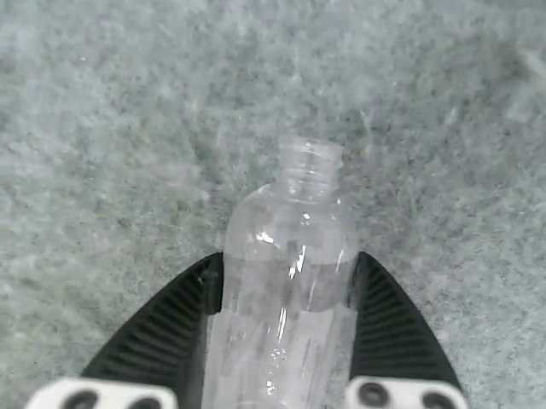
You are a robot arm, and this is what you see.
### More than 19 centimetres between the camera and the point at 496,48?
Nope

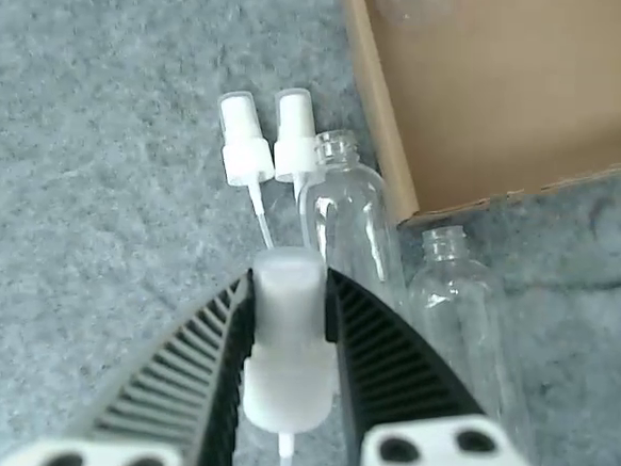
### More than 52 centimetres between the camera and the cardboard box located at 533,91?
Nope

